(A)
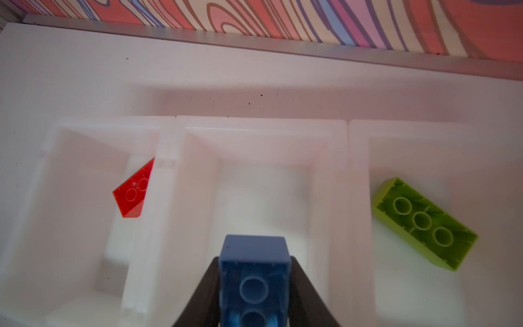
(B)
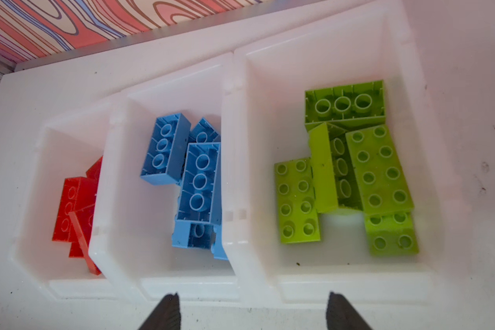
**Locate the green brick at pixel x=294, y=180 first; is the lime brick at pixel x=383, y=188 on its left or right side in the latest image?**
right

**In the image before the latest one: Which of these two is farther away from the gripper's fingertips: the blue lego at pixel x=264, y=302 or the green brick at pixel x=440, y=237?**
green brick

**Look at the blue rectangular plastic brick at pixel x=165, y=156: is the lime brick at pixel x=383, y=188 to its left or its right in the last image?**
right

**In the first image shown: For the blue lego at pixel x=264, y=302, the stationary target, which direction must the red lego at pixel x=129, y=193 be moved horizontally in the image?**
right

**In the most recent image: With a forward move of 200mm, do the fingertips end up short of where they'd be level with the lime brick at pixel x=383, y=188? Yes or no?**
no

